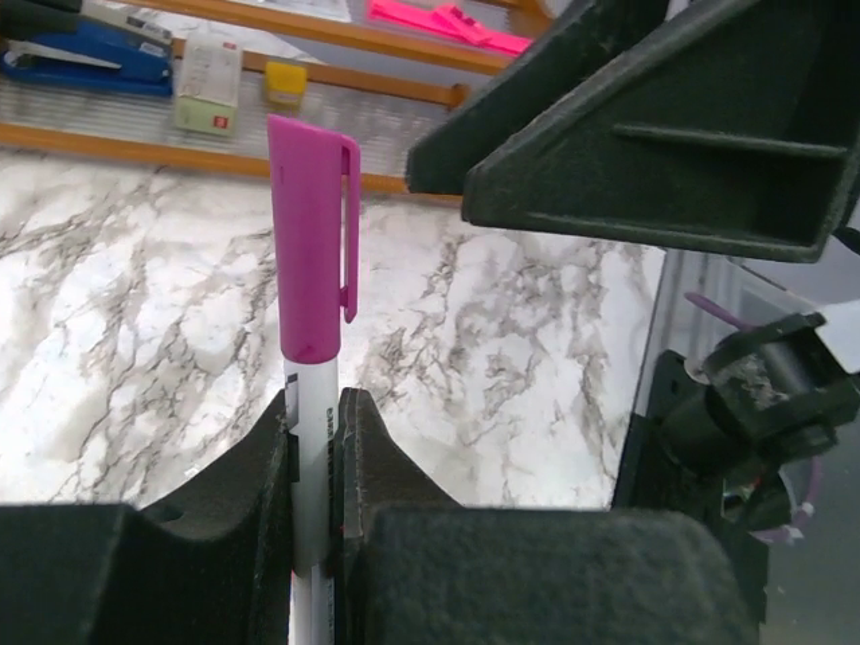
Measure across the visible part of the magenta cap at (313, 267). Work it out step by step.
True size ≈ 4.0 cm
Edge pixels: (313, 126), (313, 363)
Size in pixels = 363 - 126 = 237 px
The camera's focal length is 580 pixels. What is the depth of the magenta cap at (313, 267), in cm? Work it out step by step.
Depth = focal length · true size / size in pixels = 580 · 4.0 / 237 = 9.8 cm
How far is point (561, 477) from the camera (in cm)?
44.8
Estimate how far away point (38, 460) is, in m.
0.36
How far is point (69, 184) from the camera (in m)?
0.49
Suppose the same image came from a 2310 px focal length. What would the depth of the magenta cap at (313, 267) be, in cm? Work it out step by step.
Depth = focal length · true size / size in pixels = 2310 · 4.0 / 237 = 39.0 cm
